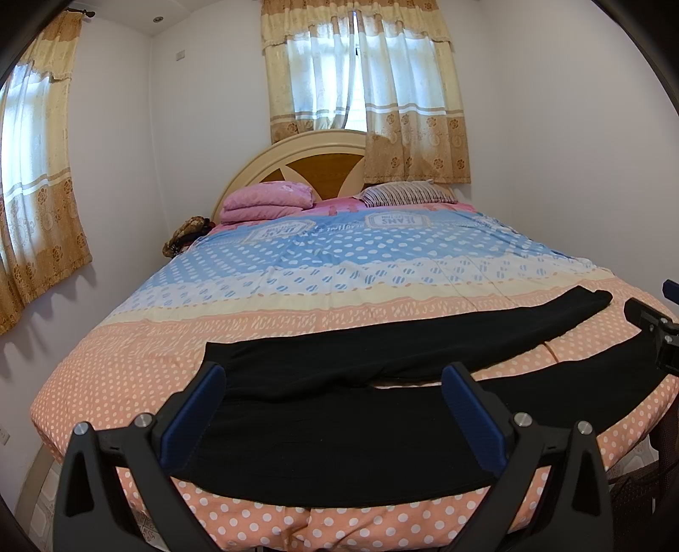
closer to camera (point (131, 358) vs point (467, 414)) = point (467, 414)
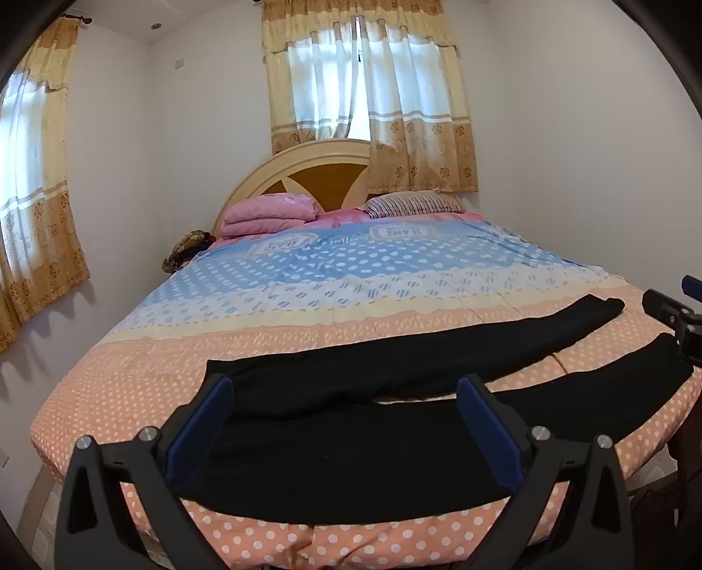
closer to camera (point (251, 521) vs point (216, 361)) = point (251, 521)
